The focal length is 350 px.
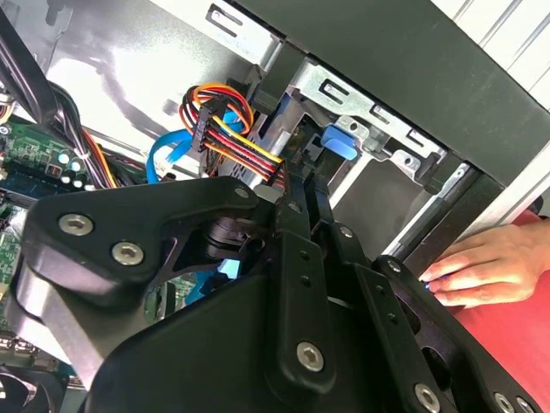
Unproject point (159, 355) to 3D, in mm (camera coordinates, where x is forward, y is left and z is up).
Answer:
(60, 20, -26)

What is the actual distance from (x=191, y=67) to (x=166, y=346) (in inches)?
10.20

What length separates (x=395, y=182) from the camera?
0.220 metres

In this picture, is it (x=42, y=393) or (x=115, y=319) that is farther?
(x=42, y=393)

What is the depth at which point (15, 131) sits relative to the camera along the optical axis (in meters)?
0.262

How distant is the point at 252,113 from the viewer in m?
0.210

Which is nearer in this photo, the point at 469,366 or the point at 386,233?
the point at 469,366

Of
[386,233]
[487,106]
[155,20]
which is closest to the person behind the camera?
[487,106]

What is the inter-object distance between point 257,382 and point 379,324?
0.034 meters

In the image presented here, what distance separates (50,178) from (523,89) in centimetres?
32.1

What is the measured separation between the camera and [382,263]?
4.89 inches

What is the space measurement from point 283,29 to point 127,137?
0.730 ft

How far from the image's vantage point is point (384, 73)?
129 millimetres

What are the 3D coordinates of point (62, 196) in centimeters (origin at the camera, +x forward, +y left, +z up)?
(7.6, 4.7, 0.2)

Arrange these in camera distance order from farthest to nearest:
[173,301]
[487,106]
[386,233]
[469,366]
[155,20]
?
[173,301]
[155,20]
[386,233]
[487,106]
[469,366]

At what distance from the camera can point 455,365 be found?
0.308 feet

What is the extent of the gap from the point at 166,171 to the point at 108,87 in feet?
0.291

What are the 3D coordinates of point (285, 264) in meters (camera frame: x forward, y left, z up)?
(0.088, -0.003, -0.015)

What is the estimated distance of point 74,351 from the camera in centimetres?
7.0

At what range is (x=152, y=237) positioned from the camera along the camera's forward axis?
7.9cm

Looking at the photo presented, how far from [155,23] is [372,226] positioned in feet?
0.711

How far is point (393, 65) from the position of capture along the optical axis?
5.05 inches

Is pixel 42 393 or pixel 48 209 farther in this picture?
pixel 42 393
